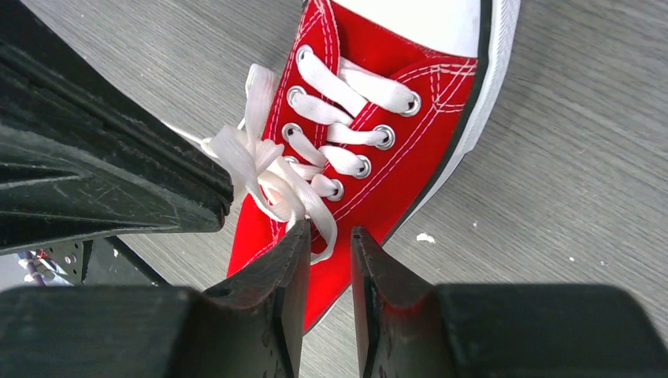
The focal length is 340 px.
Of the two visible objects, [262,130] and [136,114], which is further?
[262,130]

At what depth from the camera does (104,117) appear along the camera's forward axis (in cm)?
8.0

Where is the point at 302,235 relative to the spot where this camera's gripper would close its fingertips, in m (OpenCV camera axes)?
(-0.009, -0.001, -0.027)

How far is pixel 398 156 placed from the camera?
13.7cm

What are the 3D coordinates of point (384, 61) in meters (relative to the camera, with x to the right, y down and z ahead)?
(0.018, -0.049, 0.130)

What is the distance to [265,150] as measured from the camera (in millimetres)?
142

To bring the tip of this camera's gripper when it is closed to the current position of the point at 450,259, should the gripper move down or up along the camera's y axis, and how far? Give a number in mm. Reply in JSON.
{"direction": "down", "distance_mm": 21}

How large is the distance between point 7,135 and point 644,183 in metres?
0.20

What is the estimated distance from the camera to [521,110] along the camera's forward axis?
0.488ft

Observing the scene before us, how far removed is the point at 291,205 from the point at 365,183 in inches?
1.27

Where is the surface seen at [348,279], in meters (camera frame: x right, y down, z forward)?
(0.007, 0.046, 0.176)

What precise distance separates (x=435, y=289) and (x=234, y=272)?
0.560ft

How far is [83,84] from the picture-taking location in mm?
78

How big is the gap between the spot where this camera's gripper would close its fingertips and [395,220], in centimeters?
3.1

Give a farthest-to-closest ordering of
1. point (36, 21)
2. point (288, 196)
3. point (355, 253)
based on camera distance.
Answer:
point (288, 196) > point (355, 253) > point (36, 21)

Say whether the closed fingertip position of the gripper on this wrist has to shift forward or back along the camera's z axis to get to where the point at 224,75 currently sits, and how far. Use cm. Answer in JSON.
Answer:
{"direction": "forward", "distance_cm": 6.2}

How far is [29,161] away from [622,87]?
0.19 m

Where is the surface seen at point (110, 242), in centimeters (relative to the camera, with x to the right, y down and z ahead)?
(-22.1, 5.1, 33.1)

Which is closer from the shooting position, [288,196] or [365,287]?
[365,287]

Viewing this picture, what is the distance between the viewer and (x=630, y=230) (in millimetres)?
145

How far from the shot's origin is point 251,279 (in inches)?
3.21

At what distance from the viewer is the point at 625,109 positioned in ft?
0.44

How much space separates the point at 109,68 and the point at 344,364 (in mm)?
281

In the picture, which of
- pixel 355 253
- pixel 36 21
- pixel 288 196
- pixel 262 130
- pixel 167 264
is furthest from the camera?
pixel 167 264

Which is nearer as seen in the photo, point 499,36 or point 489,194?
point 499,36

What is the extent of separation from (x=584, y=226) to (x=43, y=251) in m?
0.50

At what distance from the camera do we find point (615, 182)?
0.14 m
